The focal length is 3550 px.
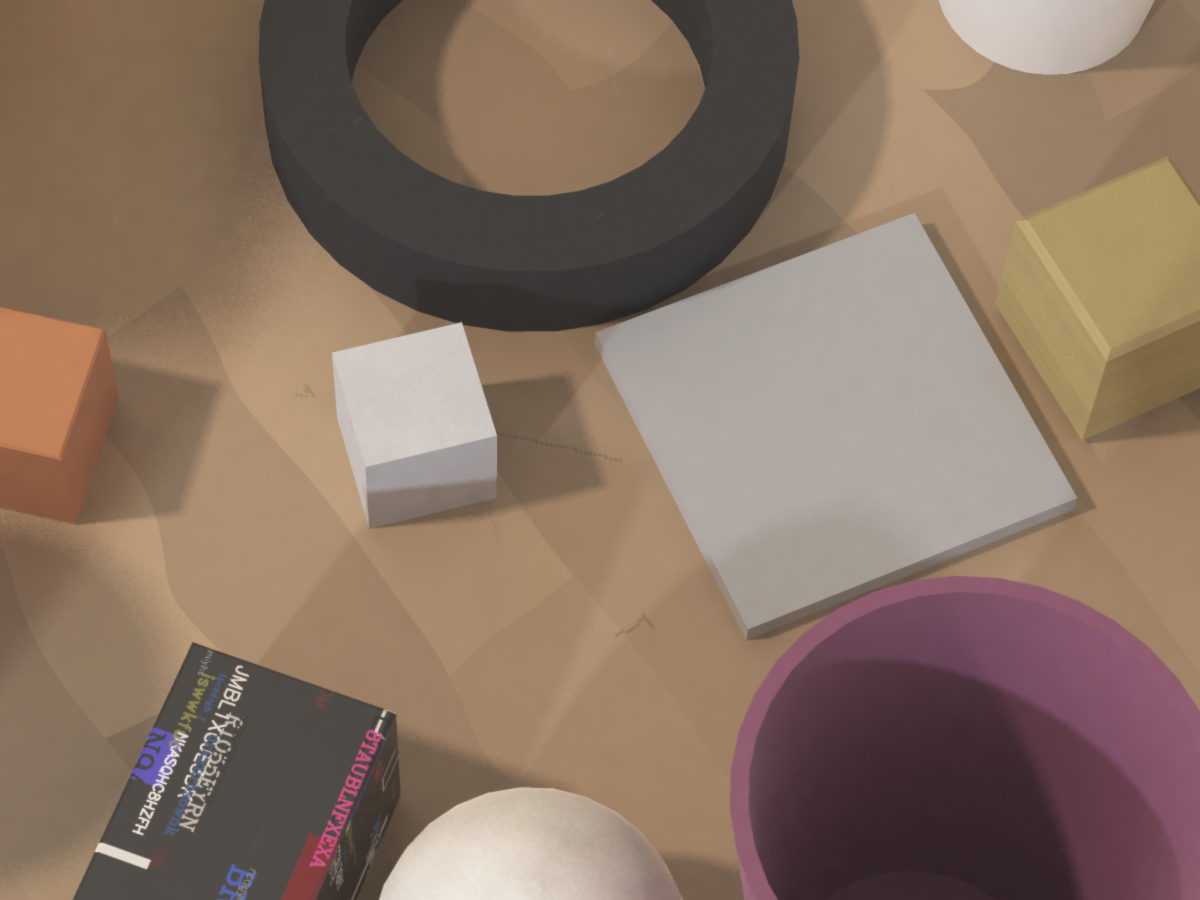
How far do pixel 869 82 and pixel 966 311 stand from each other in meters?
0.06

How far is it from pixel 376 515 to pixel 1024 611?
0.16 meters

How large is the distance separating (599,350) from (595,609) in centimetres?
5.8

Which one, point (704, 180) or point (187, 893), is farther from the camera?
point (704, 180)

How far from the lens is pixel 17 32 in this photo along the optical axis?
2.489 feet

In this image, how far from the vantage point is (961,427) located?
714 millimetres

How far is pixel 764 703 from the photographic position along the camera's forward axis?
0.58 meters

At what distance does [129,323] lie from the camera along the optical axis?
72.6cm

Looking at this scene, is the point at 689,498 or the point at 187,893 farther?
the point at 689,498

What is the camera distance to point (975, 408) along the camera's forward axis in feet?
2.35

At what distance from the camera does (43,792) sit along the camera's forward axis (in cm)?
67.7

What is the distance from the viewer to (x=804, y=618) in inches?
27.50

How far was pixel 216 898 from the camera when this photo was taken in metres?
0.62

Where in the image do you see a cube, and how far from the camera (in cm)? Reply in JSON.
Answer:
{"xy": [415, 425], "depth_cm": 68.7}

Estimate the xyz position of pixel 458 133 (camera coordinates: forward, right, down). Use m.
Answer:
(0.750, -0.030, -0.067)

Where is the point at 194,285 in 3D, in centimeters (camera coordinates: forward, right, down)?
(73.0, -8.3, -3.4)

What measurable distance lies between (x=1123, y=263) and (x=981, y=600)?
127 mm

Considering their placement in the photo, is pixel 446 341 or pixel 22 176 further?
pixel 22 176
